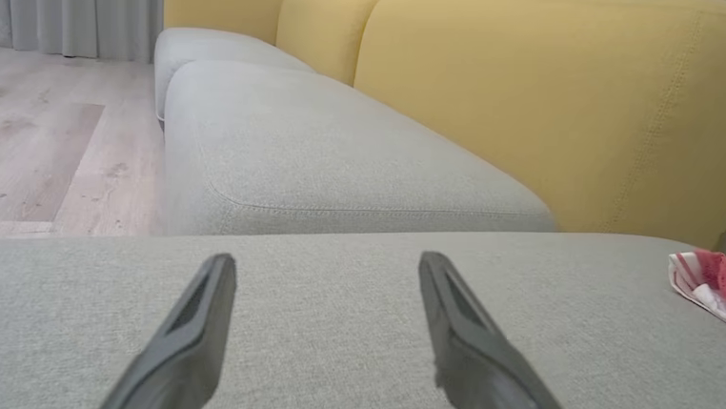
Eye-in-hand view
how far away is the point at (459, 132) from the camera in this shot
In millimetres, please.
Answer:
1069 millimetres
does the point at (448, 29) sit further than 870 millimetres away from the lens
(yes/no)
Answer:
yes
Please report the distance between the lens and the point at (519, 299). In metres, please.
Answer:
0.344 metres
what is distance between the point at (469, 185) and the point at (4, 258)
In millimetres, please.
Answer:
581 millimetres
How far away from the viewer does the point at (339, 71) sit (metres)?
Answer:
1.720 metres
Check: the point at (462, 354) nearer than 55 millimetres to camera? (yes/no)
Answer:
no
